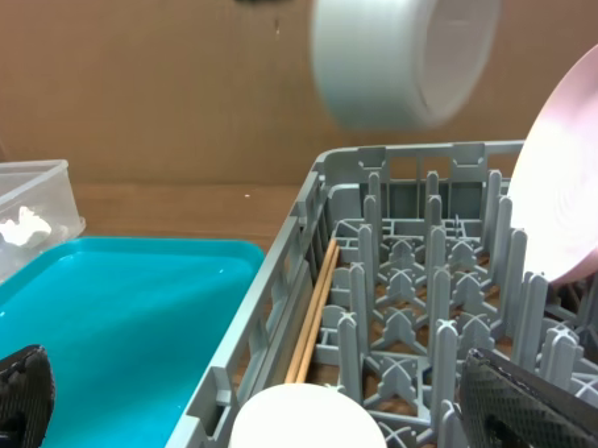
<question>Tell me the along-axis distance from the gripper's tips to the teal tray at (124, 302). [millimetres]</question>
<answer>around 294 mm</answer>
<question>can u tell if the teal tray at (124, 302) is left or right of gripper</question>
<answer>left</answer>
<question>sideways offset the pink plate at (596, 164) vs gripper
[millimetres]</question>
<answer>245 mm to the right</answer>
<question>Determine if the end effector, advanced 400 mm along its pointing direction, would still be short of the pink plate at (596, 164). Reply YES or NO.</question>
<answer>NO</answer>
